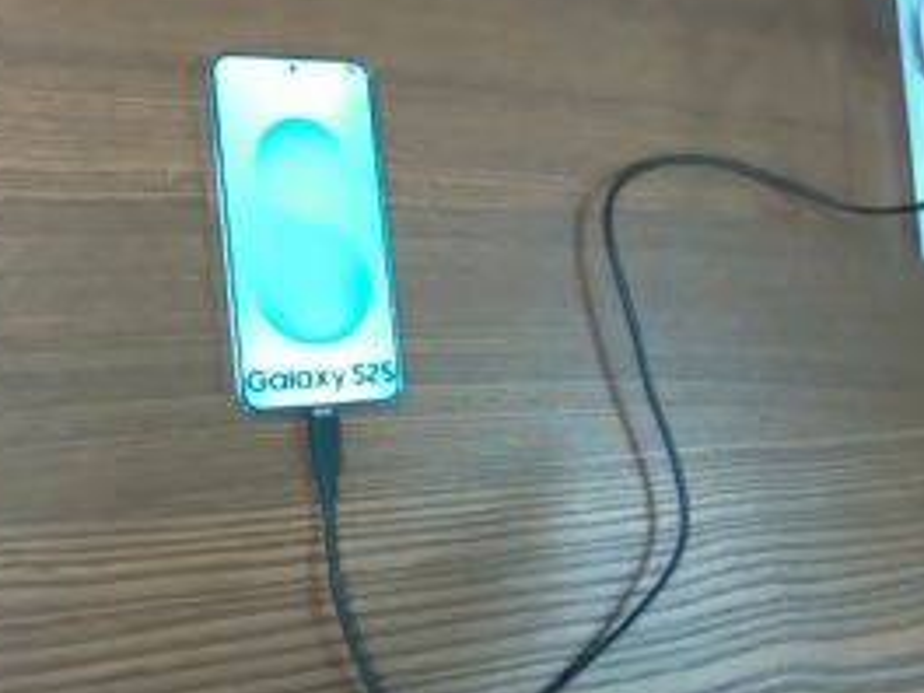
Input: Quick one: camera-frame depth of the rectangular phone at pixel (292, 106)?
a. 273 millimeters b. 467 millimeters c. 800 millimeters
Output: b
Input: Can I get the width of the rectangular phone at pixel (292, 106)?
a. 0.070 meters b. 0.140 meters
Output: a
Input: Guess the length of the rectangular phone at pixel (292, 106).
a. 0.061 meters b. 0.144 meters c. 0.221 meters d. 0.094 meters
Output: b
